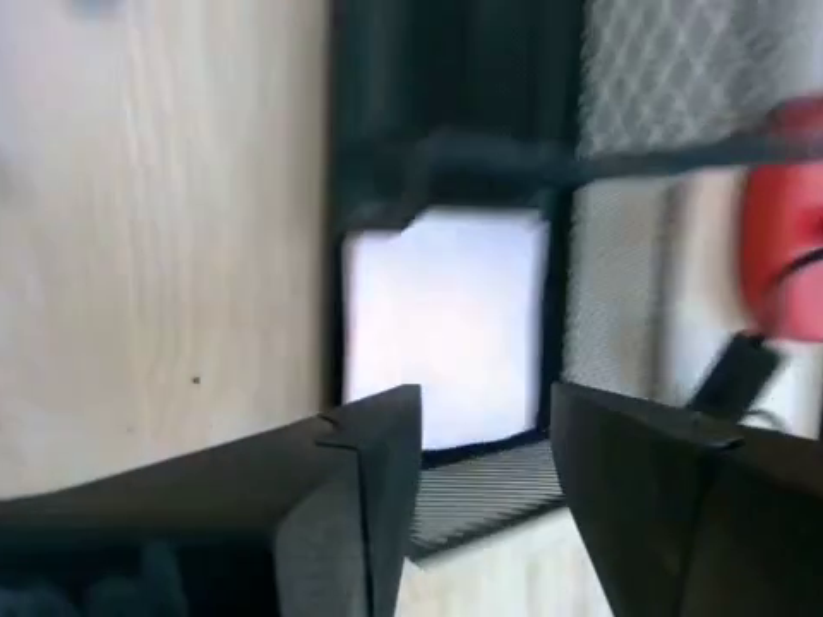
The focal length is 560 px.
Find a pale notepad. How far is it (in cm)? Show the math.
Location: (446, 326)
Edges: (445, 209), (445, 448)
Apparent size = 448 - 209 = 239 px
Real size ≈ 9.1 cm
Distance from the camera = focal length × real size / apparent size = 560 × 9.1 / 239 = 21.3 cm
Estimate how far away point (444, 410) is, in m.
0.21
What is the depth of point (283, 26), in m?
0.16
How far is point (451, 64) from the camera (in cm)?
18.9
